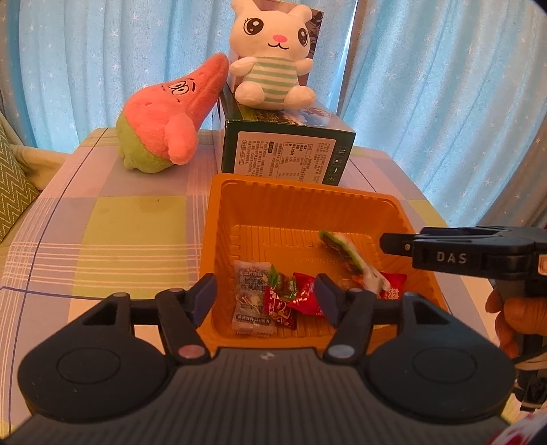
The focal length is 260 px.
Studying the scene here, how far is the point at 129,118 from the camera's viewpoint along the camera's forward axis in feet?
1.158

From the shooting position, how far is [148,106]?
35.3 cm

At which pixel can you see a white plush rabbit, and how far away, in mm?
(274, 55), 305 mm

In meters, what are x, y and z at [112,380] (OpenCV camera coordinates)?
(-0.036, 0.038, 0.042)

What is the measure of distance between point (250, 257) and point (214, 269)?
9.9 centimetres

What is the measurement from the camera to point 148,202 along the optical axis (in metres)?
0.361

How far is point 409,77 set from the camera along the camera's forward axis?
56.6cm

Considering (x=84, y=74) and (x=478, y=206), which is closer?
(x=84, y=74)

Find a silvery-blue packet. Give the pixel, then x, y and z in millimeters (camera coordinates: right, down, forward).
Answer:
[251,298], at (-17, 86, 257)

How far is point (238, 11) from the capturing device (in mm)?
290

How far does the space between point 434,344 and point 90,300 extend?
312 mm

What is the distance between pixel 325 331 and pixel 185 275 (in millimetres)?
175

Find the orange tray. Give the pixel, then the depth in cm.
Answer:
(219, 212), 28.0 cm

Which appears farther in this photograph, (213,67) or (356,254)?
(213,67)

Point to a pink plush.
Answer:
[171, 120]

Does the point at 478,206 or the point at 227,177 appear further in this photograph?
the point at 478,206

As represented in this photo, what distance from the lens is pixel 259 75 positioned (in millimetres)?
316

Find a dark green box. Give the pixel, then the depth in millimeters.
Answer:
[287, 154], 379 millimeters

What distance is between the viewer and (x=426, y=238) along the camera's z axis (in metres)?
0.164

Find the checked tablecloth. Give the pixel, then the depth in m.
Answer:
(103,223), 0.312 m

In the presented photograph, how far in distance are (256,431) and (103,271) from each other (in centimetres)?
30.2

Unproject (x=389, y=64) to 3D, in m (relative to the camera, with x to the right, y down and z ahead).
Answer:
(0.346, -0.432, 0.573)

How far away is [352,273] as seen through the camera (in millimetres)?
315
